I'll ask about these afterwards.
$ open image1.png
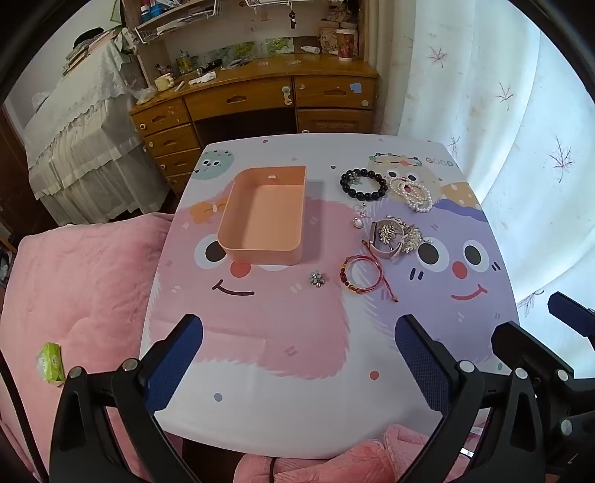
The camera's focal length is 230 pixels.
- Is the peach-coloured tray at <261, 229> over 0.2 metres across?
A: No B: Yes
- A
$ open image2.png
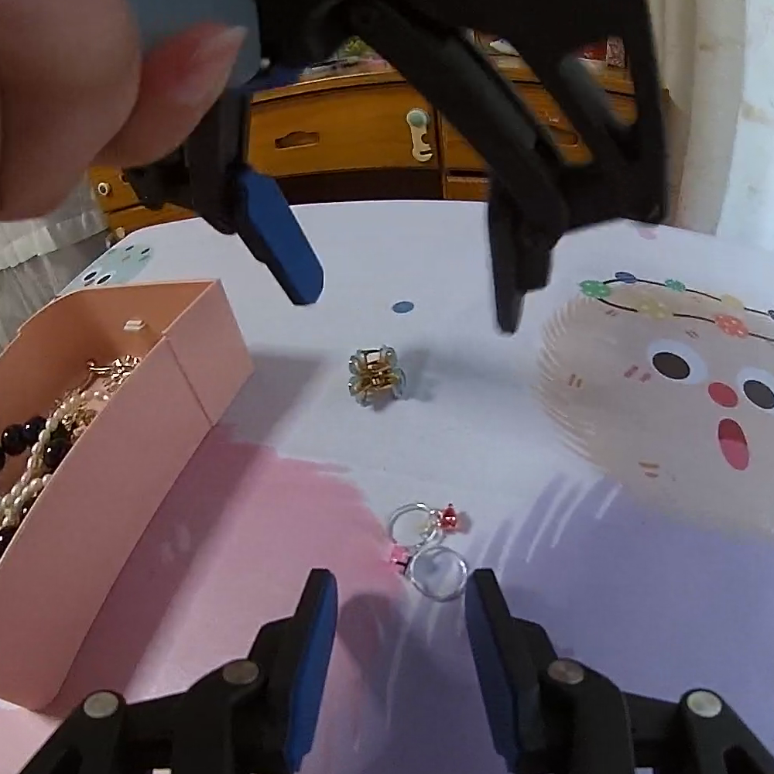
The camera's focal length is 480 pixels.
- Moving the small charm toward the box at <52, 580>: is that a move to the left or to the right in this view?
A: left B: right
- A
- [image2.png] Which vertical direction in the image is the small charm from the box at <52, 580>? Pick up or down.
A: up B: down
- A
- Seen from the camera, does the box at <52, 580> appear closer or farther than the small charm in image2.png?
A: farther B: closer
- B
